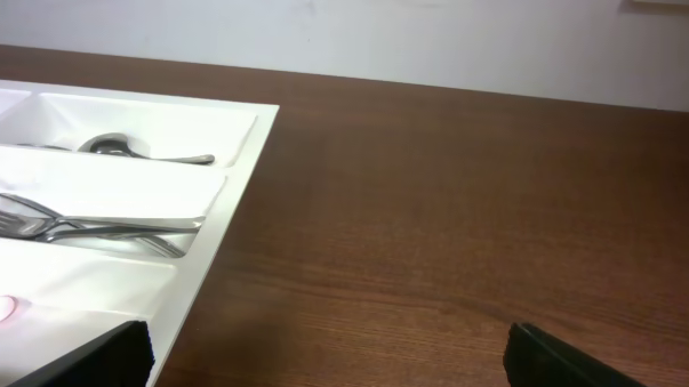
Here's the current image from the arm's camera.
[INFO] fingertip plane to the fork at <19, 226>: 0.199m
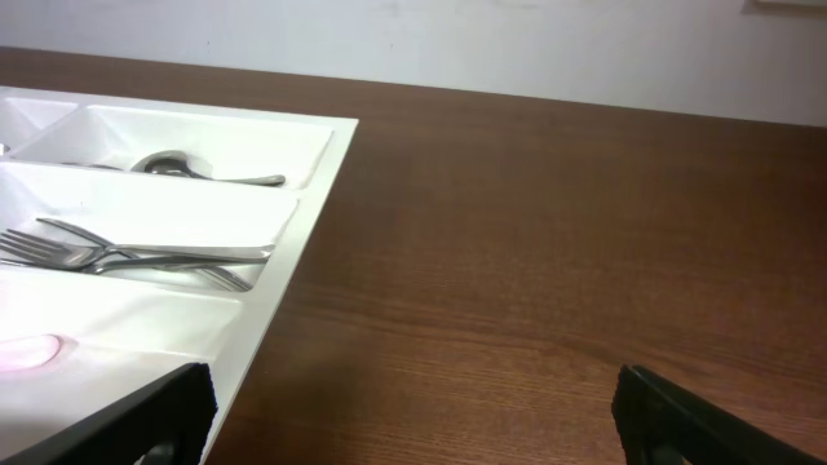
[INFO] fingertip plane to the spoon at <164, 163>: 0.310m
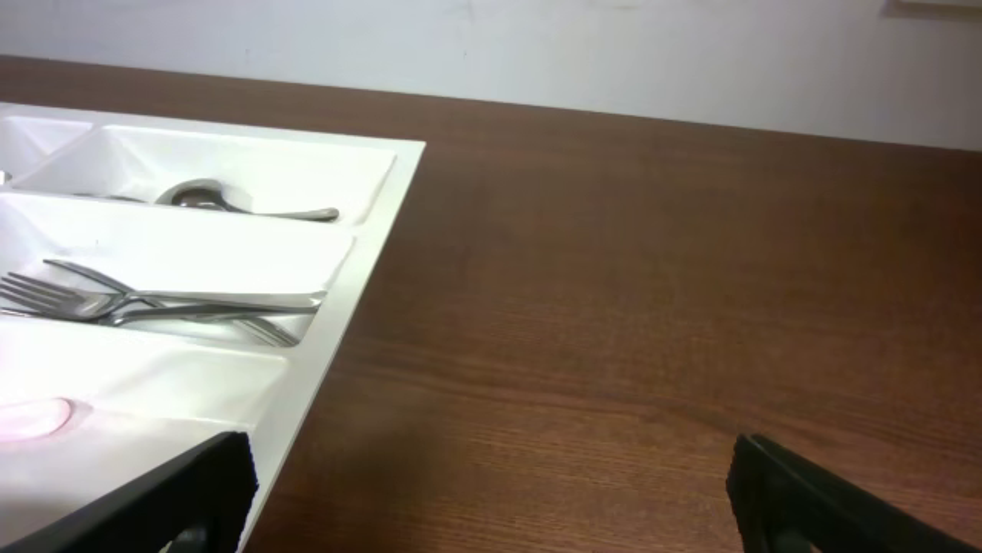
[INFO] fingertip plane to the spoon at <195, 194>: 0.309m
